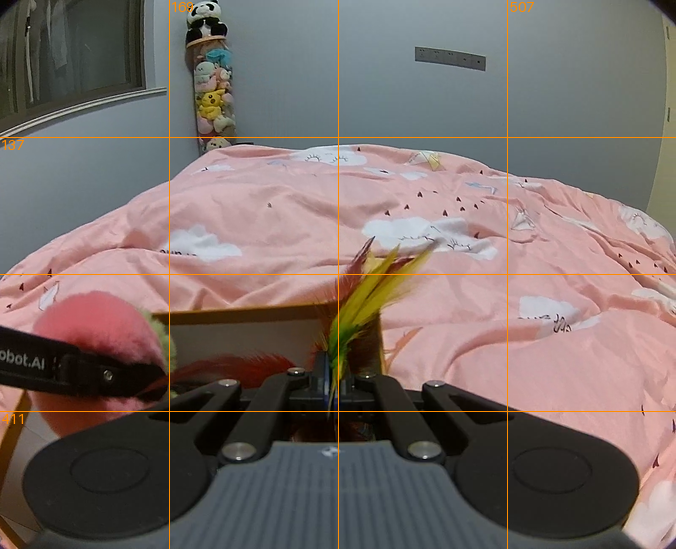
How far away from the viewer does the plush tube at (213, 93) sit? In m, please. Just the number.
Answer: 1.66
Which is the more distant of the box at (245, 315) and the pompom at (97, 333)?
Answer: box
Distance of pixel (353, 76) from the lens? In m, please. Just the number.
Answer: 1.61
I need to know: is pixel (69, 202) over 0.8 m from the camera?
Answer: yes
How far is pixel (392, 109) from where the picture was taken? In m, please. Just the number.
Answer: 1.67
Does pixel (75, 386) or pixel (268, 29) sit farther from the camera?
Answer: pixel (268, 29)
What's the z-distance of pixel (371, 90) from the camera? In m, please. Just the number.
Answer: 1.63
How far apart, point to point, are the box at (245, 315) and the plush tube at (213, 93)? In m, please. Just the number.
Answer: 2.05
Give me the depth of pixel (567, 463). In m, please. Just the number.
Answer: 0.04
